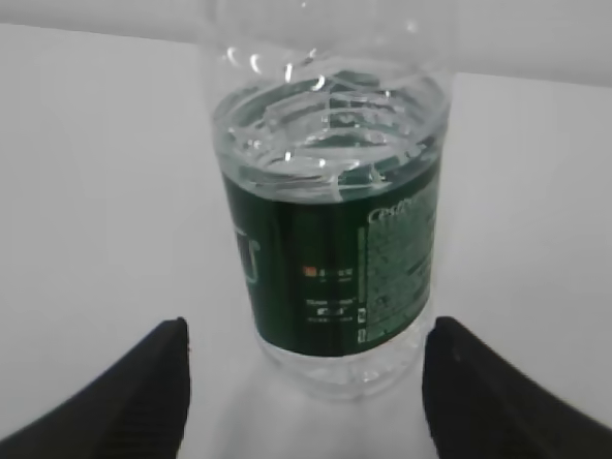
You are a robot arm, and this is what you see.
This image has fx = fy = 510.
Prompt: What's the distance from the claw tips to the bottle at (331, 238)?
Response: About 0.024m.

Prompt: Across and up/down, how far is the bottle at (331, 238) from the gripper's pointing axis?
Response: 0.007m to the right; 0.021m up.

